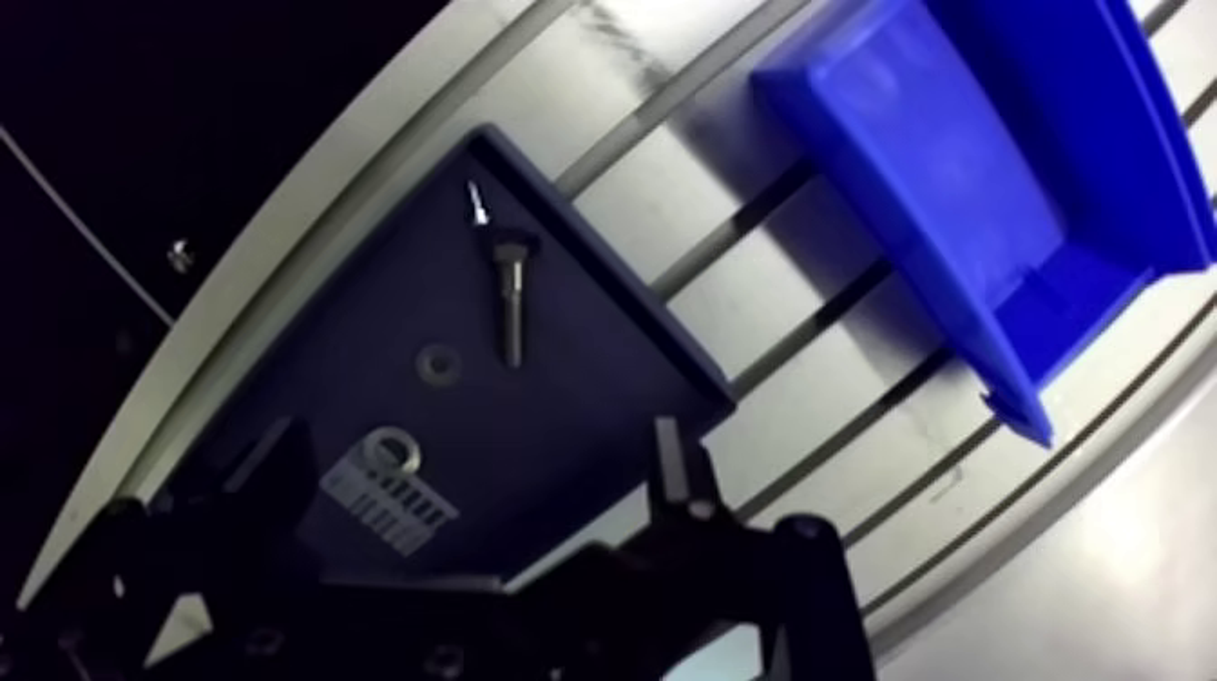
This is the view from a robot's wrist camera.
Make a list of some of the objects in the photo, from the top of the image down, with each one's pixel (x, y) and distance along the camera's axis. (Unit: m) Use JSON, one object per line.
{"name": "blue plastic bin", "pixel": [1029, 169], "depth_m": 0.229}
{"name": "small silver screw", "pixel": [180, 256], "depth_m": 1.170}
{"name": "dark blue tray", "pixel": [404, 334], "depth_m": 0.243}
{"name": "metal bolt", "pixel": [263, 642], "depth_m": 0.082}

